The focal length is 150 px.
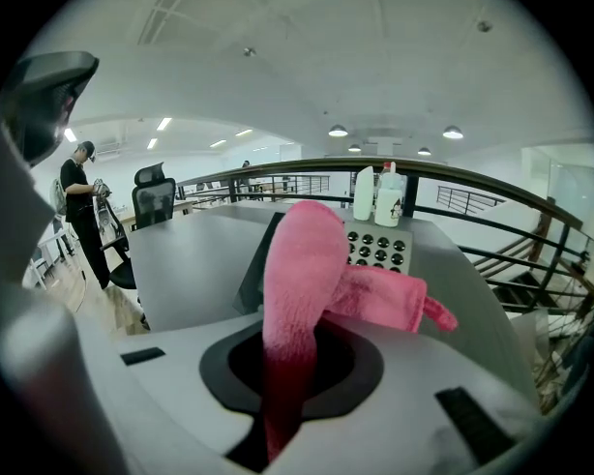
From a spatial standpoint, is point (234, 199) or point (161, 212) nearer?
point (161, 212)

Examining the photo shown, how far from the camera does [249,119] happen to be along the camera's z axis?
9.021 feet

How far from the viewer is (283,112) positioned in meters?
3.300

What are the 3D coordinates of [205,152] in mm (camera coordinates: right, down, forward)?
(-4591, -4289, 6031)

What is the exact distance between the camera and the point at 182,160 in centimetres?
527.6

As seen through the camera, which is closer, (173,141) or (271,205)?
(271,205)

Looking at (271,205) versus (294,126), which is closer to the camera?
(271,205)

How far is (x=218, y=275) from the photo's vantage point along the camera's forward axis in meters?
0.254

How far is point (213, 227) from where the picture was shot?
0.501 metres

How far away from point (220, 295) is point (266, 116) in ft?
14.011

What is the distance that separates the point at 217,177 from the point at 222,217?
98.6 centimetres

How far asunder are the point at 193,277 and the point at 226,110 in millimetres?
3556

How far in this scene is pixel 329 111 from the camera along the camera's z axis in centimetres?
378.1

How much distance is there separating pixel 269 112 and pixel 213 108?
150.6 centimetres

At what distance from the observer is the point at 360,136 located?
503.7 cm

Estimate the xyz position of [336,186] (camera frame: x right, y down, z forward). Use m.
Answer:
(2.067, -2.699, 7.349)

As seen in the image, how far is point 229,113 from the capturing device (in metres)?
2.331
